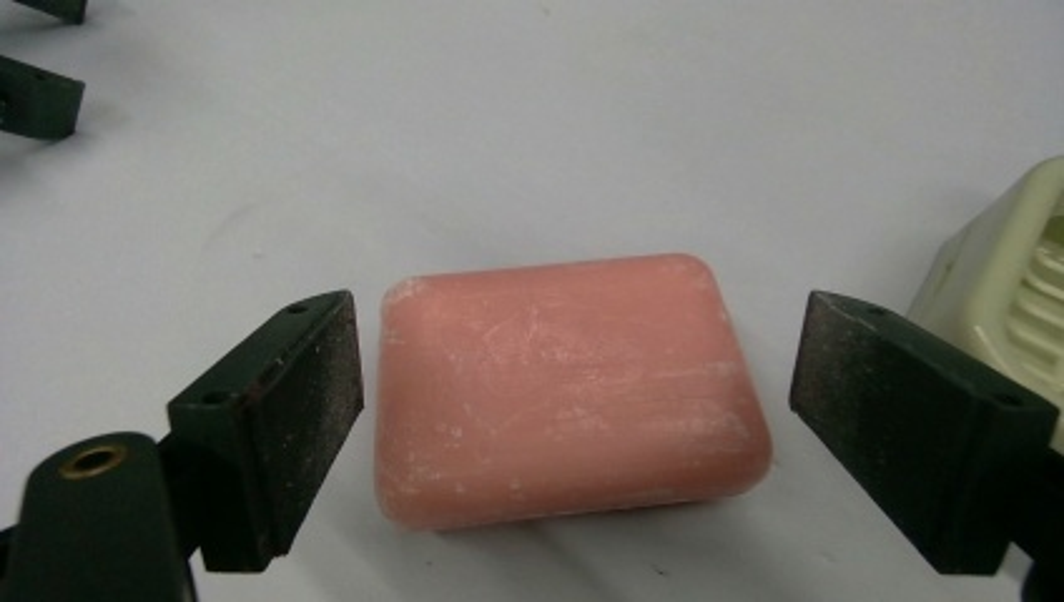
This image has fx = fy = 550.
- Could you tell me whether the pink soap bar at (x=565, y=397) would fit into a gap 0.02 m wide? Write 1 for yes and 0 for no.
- 0
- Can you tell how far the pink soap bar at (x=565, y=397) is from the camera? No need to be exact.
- Looks like 11 cm.
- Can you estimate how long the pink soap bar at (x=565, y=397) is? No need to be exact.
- Estimated 7 cm.
